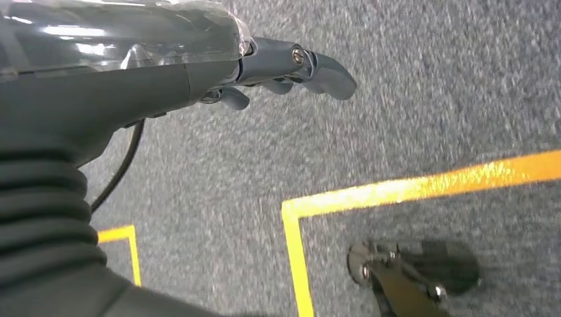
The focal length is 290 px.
- true distance point [529, 216] to point [245, 300]: 31.7 cm
- distance camera to point [329, 271]: 31.4 cm
- farther from viewpoint point [529, 216] vs point [324, 117]: point [324, 117]
- 3D dist point [329, 271] to point [198, 181]: 22.9 cm
- point [160, 262] range from camera: 46.2 cm
- point-to-point distance point [545, 277]–point [324, 117]: 23.6 cm
- nearer the camera, point [198, 181] or point [545, 277]: point [545, 277]
